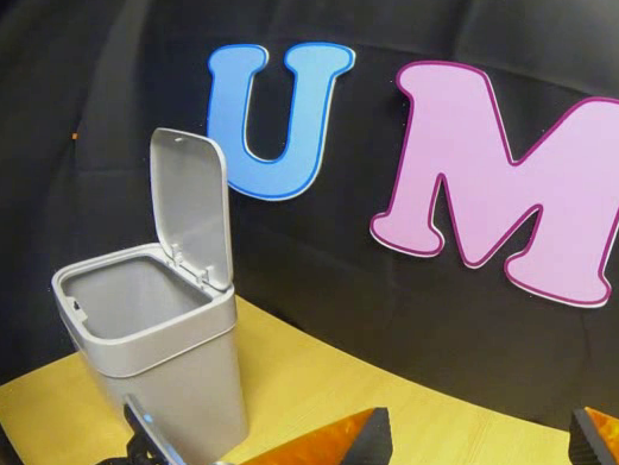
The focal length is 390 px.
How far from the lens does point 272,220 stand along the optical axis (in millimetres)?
735

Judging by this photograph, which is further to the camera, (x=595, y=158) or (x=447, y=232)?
(x=447, y=232)

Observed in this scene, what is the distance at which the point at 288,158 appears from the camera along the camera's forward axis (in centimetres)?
63.0

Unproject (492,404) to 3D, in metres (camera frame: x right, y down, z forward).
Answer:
(0.301, 0.357, 0.555)

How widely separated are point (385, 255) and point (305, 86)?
1.082 ft

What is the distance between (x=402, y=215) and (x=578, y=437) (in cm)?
45.5

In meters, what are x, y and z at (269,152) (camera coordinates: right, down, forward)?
(-0.080, -0.157, 0.668)

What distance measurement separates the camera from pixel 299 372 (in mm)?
704

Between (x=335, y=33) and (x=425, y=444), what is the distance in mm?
754

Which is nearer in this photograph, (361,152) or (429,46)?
(429,46)

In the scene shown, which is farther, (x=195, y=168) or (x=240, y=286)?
(x=240, y=286)

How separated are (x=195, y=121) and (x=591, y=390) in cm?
91.7

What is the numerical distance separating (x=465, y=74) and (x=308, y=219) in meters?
0.373

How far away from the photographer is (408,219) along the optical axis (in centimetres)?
52.6

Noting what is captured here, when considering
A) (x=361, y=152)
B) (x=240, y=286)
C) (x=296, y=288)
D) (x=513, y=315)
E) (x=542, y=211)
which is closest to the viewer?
(x=542, y=211)

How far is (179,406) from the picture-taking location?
406 mm

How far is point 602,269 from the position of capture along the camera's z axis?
36.3 centimetres

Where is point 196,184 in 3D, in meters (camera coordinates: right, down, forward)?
(-0.144, -0.064, 0.453)

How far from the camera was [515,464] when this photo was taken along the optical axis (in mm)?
440

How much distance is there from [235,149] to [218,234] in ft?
1.016

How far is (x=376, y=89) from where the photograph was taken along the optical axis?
503 millimetres

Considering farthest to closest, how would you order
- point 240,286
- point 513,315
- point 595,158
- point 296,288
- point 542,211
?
1. point 240,286
2. point 296,288
3. point 513,315
4. point 542,211
5. point 595,158

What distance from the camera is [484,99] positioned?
15.96 inches
